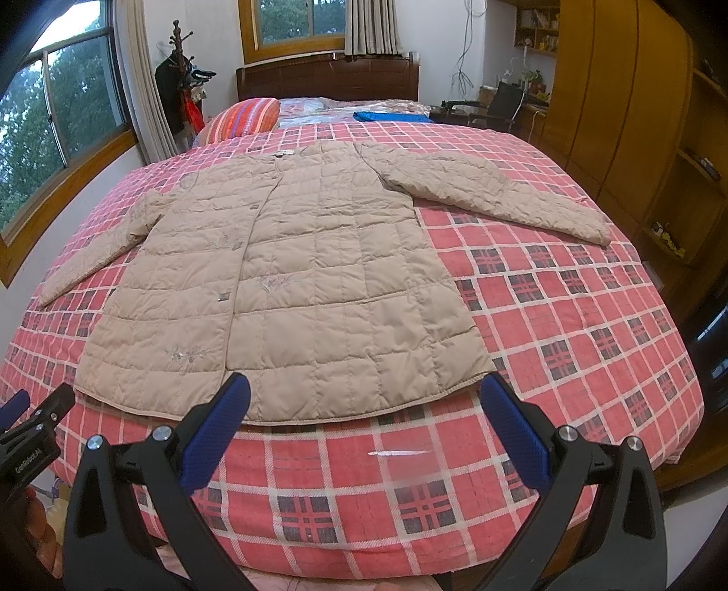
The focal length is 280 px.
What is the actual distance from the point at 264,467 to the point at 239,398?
0.466 ft

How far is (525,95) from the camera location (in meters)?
1.466

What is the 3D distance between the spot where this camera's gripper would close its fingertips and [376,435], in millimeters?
114

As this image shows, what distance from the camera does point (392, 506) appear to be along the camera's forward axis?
0.172m

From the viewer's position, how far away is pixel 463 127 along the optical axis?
2.385ft

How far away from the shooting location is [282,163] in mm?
507

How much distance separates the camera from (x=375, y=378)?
22.6cm

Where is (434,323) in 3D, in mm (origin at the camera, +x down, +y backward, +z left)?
(24, -254, -64)

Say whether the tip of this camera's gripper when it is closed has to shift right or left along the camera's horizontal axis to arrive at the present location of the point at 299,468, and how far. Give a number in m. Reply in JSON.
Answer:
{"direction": "left", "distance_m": 0.055}

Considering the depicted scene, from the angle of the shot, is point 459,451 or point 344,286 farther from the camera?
point 344,286

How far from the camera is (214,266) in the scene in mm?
315

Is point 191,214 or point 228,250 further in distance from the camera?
point 191,214

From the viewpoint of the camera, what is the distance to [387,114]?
1553 mm

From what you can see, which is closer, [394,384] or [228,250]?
[394,384]

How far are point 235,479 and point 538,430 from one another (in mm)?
229

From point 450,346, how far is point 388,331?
0.058 metres

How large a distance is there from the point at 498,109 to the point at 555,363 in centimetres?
242.7

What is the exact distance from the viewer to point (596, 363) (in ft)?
0.777

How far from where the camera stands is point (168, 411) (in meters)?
0.197

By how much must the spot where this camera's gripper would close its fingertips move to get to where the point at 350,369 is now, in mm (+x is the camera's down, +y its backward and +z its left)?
(24, -103, 14)

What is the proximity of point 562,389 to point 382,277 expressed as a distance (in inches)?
9.06

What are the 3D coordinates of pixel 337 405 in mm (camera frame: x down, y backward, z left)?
(87, -214, 23)

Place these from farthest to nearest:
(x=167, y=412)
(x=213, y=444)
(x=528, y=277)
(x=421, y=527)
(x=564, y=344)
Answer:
(x=528, y=277)
(x=564, y=344)
(x=167, y=412)
(x=421, y=527)
(x=213, y=444)

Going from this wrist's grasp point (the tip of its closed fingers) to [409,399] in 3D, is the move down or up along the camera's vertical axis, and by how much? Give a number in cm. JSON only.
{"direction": "down", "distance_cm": 4.7}

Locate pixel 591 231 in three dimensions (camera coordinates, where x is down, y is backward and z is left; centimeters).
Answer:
(-11.7, -35.6, -39.3)

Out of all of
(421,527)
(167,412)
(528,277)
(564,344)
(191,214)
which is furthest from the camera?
(191,214)

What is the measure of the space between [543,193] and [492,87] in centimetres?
254.1
